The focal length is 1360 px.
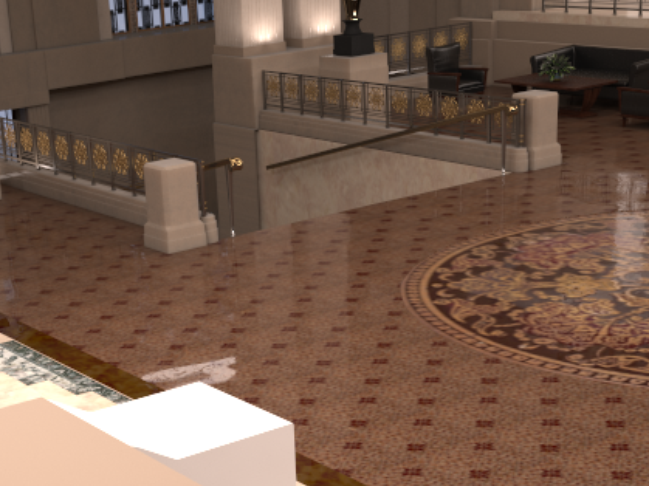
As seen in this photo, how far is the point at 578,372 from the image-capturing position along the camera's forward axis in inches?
373

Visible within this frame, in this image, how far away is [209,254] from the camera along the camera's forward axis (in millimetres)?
12993

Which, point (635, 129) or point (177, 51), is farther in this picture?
point (177, 51)

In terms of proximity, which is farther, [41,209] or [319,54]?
[319,54]

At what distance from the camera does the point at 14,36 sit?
81.1 ft

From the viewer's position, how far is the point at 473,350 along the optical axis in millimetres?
9975

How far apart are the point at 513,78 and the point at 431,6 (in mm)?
4241

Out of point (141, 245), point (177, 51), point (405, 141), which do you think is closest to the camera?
point (141, 245)

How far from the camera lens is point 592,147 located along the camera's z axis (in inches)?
672

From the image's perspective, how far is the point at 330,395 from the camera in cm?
918

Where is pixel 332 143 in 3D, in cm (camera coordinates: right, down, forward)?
(8, -128, 1839)

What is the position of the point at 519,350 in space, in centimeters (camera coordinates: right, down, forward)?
(139, 78, 996)

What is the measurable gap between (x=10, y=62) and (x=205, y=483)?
19.3 m

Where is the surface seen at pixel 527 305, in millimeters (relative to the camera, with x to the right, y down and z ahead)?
(1591, 508, 11007)

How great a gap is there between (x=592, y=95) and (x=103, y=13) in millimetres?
10428

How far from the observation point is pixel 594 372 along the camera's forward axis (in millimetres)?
9457

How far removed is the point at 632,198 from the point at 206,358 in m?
6.01

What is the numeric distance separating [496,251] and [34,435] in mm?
7231

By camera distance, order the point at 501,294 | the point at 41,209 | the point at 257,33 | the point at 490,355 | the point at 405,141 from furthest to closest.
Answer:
the point at 257,33, the point at 405,141, the point at 41,209, the point at 501,294, the point at 490,355

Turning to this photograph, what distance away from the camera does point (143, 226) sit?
46.7ft

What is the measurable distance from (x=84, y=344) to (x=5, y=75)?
14829 mm

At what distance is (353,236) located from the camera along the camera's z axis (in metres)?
13.4

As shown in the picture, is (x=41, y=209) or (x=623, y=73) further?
(x=623, y=73)
